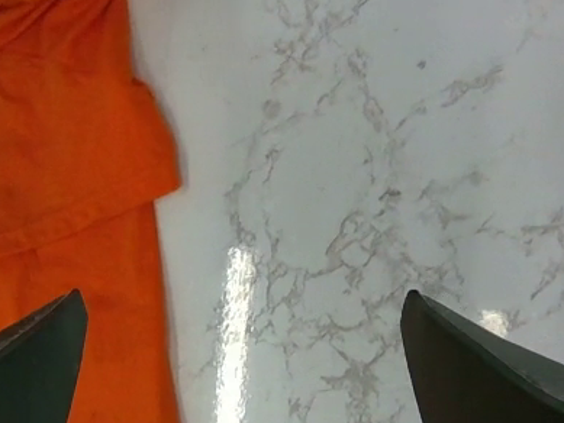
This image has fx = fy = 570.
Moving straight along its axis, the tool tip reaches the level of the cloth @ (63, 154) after 22.3 cm.
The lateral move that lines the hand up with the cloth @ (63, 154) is 12.9 cm to the left.
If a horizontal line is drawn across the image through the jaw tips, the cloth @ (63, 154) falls above it.
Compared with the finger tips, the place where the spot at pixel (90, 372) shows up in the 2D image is lower.
